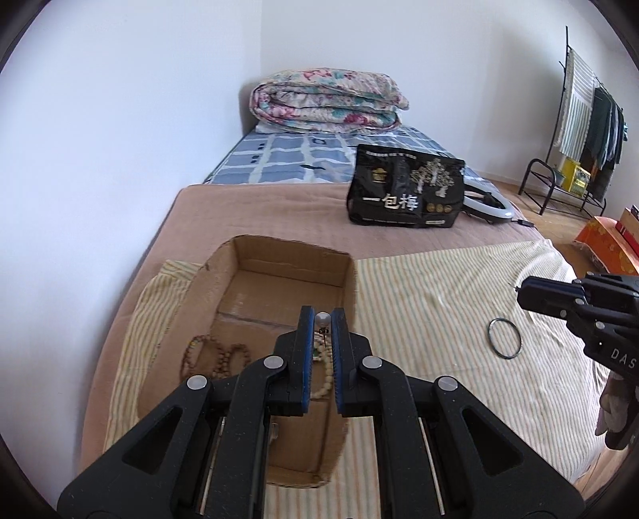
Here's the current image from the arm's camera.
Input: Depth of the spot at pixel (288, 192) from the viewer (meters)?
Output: 0.538 meters
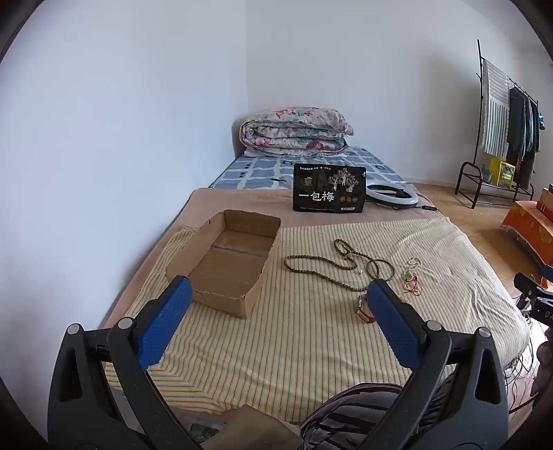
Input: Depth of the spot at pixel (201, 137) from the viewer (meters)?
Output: 0.824 meters
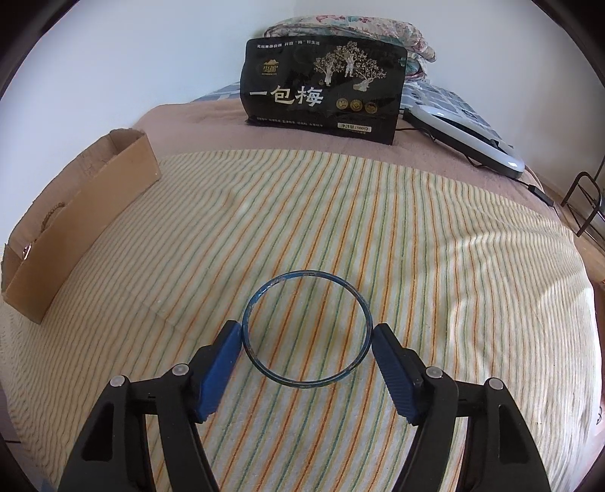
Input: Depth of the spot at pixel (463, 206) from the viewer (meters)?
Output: 0.197 meters
